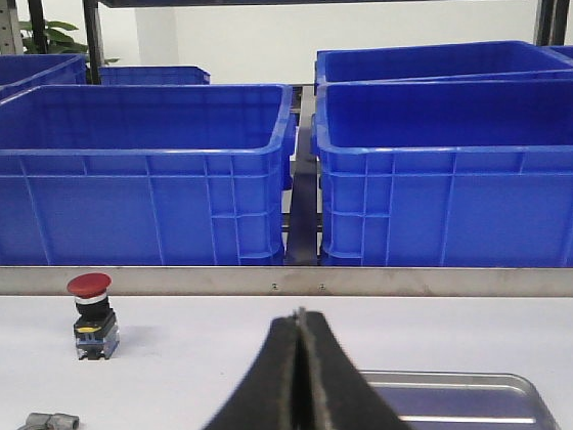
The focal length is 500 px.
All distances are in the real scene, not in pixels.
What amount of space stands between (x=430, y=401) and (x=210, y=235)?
298 mm

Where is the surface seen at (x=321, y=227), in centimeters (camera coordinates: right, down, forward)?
(4.7, 1.7, 66.9)

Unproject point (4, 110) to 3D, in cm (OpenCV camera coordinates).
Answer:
(-40.7, -15.2, 73.7)

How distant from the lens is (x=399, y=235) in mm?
571

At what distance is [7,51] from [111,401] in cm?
154.0

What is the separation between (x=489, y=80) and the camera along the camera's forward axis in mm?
780

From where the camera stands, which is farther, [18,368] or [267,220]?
[267,220]

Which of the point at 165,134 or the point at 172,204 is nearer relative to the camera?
the point at 172,204

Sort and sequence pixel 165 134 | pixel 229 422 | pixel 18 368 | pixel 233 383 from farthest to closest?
pixel 165 134
pixel 18 368
pixel 233 383
pixel 229 422

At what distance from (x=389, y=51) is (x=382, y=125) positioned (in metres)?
0.319

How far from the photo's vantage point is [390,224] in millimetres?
563

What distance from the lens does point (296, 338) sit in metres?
0.099

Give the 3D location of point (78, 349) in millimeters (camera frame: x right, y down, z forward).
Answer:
(-197, 127, 481)

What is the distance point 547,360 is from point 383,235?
20.1cm

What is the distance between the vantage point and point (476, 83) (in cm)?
77.9

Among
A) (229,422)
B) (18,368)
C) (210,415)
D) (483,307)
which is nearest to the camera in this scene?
(229,422)

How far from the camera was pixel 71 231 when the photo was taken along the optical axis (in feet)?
1.952

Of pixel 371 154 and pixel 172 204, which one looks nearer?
pixel 371 154

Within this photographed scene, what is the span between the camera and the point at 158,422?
402mm

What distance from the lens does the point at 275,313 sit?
0.556 m

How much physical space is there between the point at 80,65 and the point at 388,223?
820 mm

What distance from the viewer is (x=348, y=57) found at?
1064 millimetres

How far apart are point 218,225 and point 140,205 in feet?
0.296
